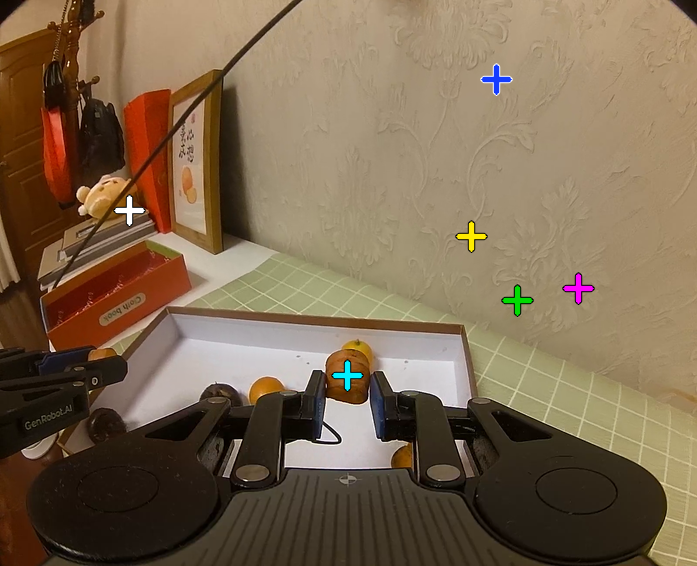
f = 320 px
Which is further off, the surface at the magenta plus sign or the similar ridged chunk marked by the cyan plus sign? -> The surface at the magenta plus sign.
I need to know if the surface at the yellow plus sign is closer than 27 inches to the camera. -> Yes.
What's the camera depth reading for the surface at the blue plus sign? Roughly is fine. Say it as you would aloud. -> Nine inches.
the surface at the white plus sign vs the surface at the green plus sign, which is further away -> The surface at the white plus sign.
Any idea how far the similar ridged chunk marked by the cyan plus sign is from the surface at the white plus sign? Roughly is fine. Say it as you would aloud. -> Thirty-five inches.
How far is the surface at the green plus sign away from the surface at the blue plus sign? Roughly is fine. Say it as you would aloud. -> Nine inches.
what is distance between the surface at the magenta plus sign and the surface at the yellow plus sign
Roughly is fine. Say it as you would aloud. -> Five inches.
